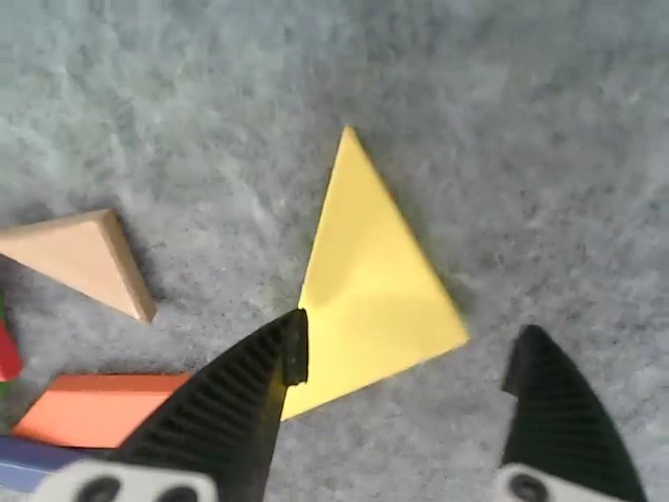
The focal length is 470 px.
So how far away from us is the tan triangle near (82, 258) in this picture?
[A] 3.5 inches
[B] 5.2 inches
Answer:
[B]
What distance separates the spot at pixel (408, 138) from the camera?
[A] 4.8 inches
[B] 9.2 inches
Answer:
[A]
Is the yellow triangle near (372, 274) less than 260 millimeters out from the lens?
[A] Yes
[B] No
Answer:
[A]
